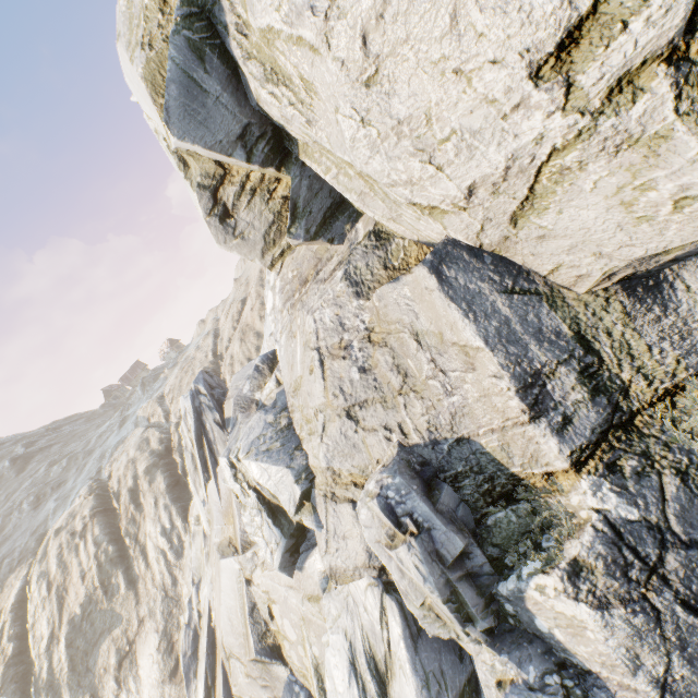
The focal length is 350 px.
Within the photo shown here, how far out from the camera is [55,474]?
177 feet

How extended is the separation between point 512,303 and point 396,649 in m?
9.01

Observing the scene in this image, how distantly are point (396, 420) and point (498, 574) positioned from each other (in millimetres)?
4112

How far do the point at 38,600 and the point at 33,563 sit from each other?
9297 mm

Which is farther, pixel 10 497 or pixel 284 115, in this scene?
pixel 10 497

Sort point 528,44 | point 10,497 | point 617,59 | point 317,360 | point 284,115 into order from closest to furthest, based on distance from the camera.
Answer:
point 617,59 → point 528,44 → point 284,115 → point 317,360 → point 10,497

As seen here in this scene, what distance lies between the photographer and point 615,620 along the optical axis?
6207 millimetres

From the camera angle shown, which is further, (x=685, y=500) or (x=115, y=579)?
(x=115, y=579)

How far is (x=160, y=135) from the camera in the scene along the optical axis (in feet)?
47.5

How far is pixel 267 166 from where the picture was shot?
10234mm

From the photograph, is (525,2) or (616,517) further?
(616,517)

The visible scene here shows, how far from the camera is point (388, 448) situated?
31.8ft

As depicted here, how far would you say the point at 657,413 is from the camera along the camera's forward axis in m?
6.43

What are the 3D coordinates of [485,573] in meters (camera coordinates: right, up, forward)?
(3.11, -5.08, 7.92)

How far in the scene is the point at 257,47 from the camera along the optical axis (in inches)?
313

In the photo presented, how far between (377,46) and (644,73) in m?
3.84

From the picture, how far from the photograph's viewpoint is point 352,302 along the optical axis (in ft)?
34.8

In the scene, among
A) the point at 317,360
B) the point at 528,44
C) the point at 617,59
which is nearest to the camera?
the point at 617,59

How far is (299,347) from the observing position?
12.8 meters

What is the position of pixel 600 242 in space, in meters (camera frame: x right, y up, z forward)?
(4.30, 1.82, 5.98)

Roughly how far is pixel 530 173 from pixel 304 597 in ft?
47.5

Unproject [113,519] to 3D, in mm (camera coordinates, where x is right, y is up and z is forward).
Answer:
(-21529, -15635, 31969)

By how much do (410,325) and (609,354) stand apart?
4150 mm
